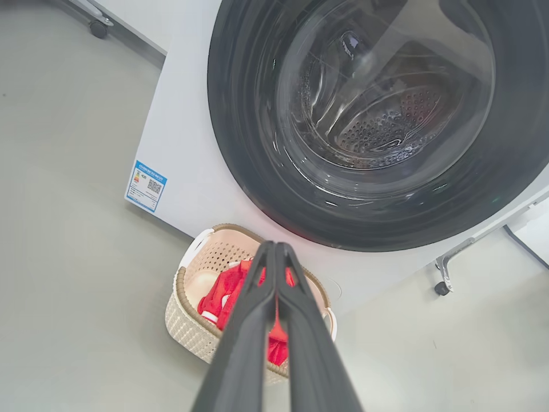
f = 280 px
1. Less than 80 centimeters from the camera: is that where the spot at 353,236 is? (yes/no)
Yes
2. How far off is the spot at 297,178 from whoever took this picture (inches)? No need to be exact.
19
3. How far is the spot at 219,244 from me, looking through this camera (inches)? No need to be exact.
21
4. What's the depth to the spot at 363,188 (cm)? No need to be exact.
48
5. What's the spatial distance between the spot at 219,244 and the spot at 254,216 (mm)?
86
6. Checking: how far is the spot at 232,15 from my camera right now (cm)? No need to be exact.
35
